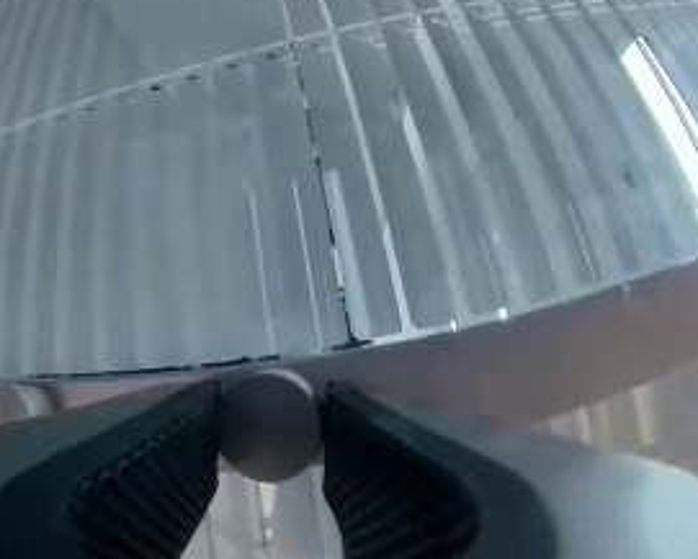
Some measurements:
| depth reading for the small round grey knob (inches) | 4 |
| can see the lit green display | No |
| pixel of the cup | Not in the image |
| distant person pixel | No distant person in view |
